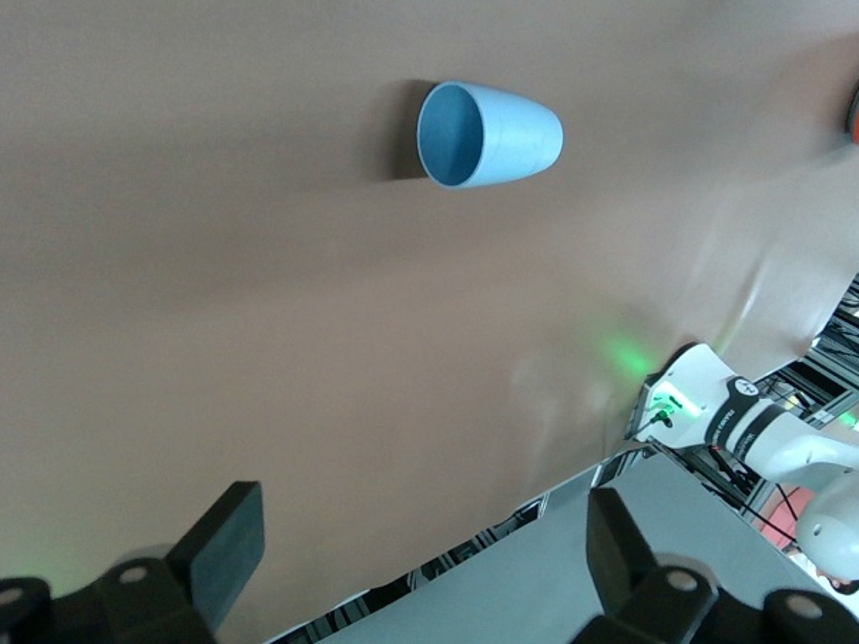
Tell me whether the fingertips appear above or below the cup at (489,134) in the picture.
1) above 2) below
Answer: 2)
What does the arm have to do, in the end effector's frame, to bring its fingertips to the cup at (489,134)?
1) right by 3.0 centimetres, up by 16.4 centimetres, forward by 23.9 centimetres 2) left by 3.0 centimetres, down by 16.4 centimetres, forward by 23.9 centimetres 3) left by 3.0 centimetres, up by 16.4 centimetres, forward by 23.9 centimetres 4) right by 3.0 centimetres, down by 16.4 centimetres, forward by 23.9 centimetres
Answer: 1)
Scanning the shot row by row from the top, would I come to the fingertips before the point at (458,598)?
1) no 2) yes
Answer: 2)
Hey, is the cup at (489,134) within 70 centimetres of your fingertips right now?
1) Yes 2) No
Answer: 1)
